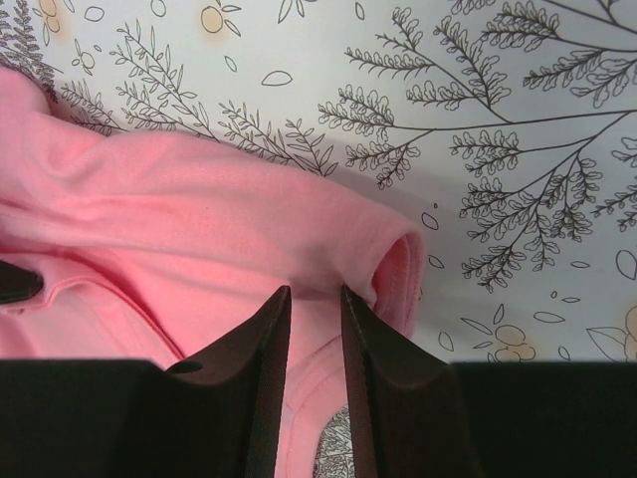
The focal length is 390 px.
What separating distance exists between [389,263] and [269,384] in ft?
0.20

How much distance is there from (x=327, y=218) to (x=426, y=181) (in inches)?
1.33

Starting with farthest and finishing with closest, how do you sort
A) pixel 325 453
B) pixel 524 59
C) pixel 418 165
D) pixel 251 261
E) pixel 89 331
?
pixel 89 331 → pixel 325 453 → pixel 251 261 → pixel 418 165 → pixel 524 59

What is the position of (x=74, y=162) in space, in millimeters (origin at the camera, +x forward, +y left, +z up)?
(160, 101, 33)

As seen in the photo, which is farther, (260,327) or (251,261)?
(251,261)

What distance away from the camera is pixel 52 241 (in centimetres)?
20.6

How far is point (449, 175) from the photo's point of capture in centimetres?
12.0

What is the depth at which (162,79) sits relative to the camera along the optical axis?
0.482ft

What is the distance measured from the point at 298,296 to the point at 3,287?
141 millimetres

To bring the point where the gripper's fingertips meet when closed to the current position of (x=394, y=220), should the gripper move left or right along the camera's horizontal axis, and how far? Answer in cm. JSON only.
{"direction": "right", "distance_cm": 2.5}

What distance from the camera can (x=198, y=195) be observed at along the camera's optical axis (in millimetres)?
150

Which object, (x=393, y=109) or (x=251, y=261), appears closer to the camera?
(x=393, y=109)

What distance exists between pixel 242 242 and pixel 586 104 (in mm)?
118

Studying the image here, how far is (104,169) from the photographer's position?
6.22 inches

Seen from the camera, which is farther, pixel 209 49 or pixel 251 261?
pixel 251 261

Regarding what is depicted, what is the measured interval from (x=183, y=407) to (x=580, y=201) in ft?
0.37

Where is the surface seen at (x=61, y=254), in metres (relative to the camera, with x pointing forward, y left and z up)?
(0.215, 0.143, -0.006)

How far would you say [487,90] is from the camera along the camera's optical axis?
0.11m

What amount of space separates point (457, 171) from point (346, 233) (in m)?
0.04

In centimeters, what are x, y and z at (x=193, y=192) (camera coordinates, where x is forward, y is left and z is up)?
(15.0, 4.8, 1.9)

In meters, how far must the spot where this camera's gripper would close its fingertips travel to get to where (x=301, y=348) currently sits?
0.04

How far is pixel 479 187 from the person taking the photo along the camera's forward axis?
0.12m

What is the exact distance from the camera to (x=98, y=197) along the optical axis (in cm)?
17.0

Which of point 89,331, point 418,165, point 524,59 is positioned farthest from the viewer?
point 89,331

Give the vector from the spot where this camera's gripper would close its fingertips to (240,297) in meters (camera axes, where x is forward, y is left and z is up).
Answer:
(0.023, 0.033, -0.005)

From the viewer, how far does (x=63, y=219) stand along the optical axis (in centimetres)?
19.2

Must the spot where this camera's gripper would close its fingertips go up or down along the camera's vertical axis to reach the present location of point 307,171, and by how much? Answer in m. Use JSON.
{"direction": "up", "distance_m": 0.045}
